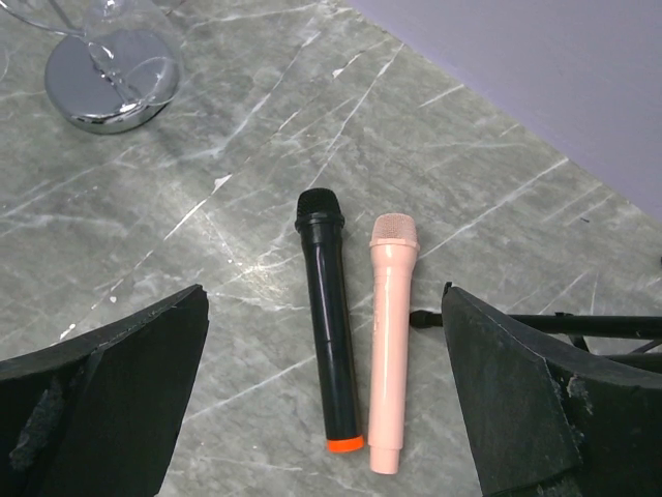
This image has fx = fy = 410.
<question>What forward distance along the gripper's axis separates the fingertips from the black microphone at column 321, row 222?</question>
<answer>about 0.184 m</answer>
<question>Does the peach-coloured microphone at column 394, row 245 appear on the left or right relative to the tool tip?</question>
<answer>right</answer>
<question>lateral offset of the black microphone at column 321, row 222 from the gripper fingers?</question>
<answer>0.013 m left</answer>
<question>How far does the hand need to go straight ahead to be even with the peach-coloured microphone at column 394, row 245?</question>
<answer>about 0.165 m</answer>
